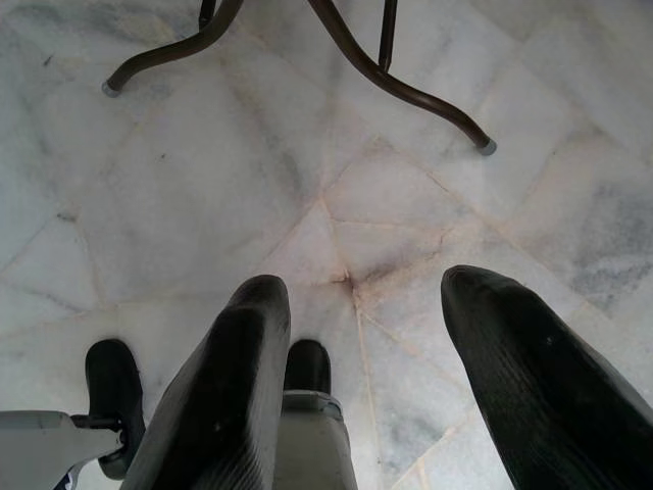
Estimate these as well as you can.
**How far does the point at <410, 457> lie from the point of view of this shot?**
About 608 mm.

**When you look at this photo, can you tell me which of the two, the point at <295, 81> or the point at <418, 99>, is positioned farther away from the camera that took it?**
The point at <295, 81>.

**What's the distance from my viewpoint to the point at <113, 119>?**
About 689 mm.

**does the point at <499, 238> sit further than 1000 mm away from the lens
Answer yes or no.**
No.

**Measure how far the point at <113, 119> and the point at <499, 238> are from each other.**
About 672 mm.

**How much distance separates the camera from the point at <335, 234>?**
About 660 mm.

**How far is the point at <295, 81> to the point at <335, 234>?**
About 273 mm.

